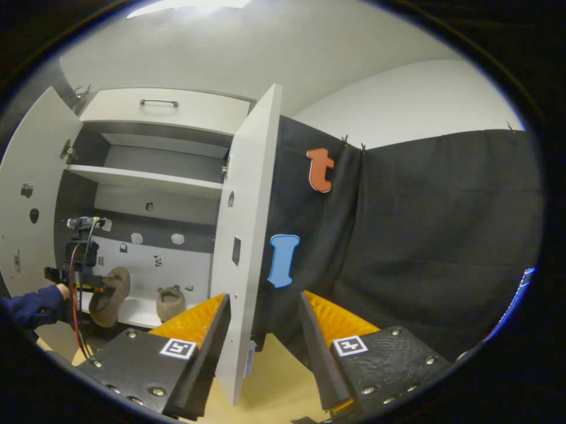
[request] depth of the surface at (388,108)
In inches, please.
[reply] ~51.4 inches.
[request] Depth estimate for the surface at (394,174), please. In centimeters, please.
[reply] ~93.8 centimeters.
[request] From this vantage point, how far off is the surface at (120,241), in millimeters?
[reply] ~503 millimeters.
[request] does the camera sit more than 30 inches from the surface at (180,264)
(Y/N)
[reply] N.
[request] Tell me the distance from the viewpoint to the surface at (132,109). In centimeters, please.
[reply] ~30.8 centimeters.
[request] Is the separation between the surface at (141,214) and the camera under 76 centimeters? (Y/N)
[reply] Y.
